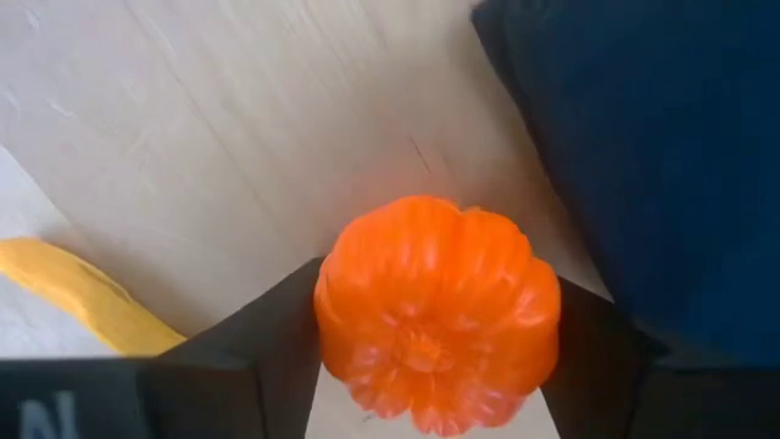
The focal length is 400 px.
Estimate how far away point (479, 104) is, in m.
0.101
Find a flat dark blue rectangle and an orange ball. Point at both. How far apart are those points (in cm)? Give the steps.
Flat dark blue rectangle: pixel (659, 159), depth ≈ 8.2 cm
Orange ball: pixel (435, 310), depth ≈ 7.2 cm
Offset across the image ≈ 5.6 cm
Depth offset = 8.2 - 7.2 = 1.0 cm
Distance = √(offset across the image² + depth offset²) = √(5.6² + 1.0²) = 5.7 cm
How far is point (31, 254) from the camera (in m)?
0.102
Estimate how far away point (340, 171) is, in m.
0.105
